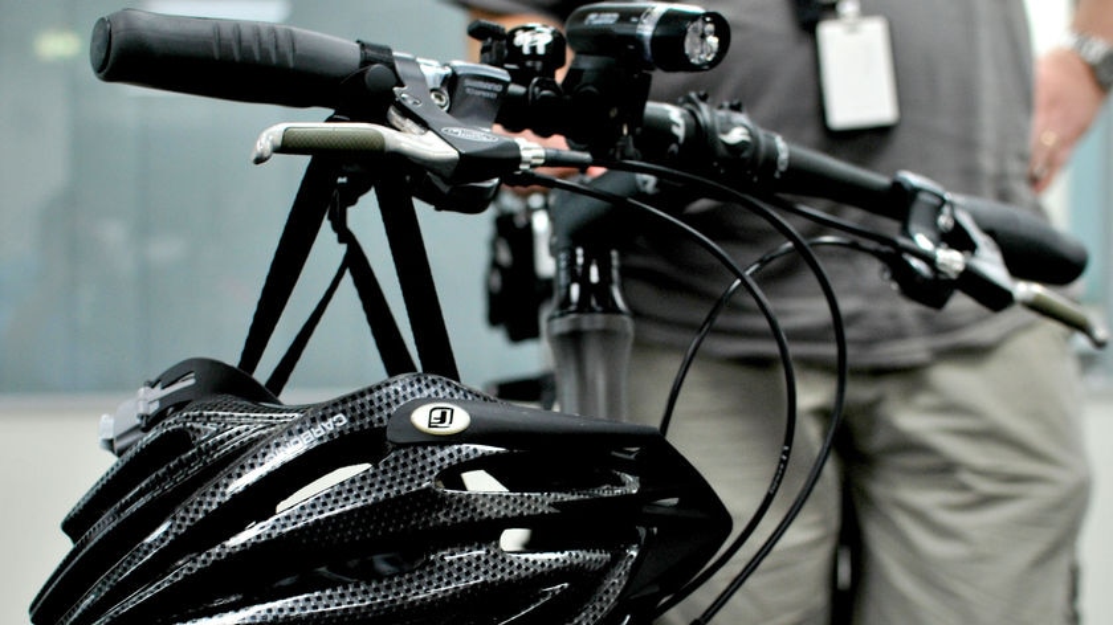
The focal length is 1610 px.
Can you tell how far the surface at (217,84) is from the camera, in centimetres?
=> Looks like 76.3 centimetres.
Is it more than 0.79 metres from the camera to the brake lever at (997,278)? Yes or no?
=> yes
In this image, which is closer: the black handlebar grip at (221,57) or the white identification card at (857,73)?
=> The black handlebar grip, I think.
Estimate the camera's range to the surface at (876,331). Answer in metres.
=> About 1.197 metres.
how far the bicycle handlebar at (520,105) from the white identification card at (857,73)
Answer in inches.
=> Roughly 16.6 inches.
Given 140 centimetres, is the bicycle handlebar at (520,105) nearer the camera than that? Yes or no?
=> yes
